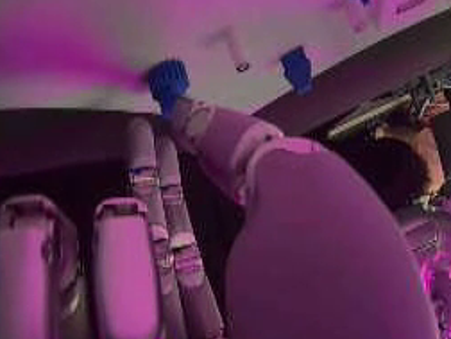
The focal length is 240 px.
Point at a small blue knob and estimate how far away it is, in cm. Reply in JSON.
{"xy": [167, 79], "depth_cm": 12.0}
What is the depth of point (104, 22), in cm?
7.6
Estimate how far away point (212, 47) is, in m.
0.126
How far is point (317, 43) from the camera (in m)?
0.165
